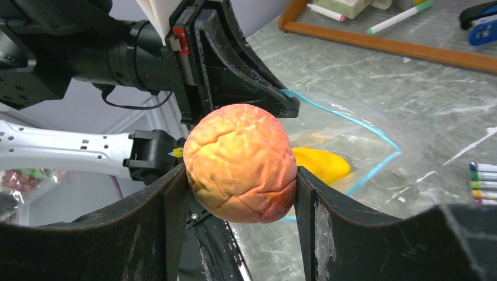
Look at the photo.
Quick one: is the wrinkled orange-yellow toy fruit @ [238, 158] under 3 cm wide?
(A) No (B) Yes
(A) No
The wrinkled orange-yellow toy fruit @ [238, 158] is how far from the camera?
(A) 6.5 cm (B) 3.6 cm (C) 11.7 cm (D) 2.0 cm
(C) 11.7 cm
